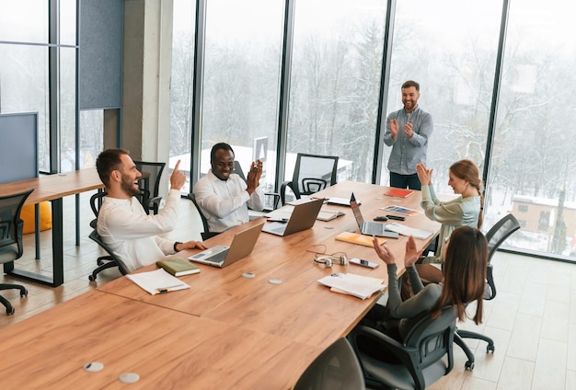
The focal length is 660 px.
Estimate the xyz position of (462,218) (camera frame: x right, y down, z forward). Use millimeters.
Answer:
(1208, 163, 4570)

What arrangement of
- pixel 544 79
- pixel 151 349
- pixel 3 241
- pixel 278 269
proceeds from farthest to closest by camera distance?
pixel 544 79 → pixel 3 241 → pixel 278 269 → pixel 151 349

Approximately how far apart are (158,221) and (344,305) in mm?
1360

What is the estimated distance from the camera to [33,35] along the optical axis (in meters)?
7.55

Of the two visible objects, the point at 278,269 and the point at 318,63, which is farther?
the point at 318,63

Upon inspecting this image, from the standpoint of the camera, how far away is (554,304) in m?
5.76

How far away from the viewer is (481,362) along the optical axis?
4.48 metres

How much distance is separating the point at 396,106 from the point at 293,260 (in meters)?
4.29

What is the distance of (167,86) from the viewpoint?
27.7 ft

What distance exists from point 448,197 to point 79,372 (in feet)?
15.8

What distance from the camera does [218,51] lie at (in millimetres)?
8562

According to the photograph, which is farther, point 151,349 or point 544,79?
point 544,79

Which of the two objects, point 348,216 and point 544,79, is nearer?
point 348,216

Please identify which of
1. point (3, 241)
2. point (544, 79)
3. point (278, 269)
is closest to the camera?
point (278, 269)

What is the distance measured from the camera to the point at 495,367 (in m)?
4.44

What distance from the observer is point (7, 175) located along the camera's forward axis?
5918 mm

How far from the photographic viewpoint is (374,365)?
324 centimetres

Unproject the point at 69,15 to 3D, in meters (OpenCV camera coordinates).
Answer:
(-2.45, -2.02, 7.40)

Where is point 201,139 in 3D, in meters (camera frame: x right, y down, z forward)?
(-1.16, -0.75, 8.91)

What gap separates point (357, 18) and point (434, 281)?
4336mm

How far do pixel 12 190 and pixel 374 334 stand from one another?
3.73 metres

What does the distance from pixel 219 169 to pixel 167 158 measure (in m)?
3.62

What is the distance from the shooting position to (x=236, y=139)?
8711mm
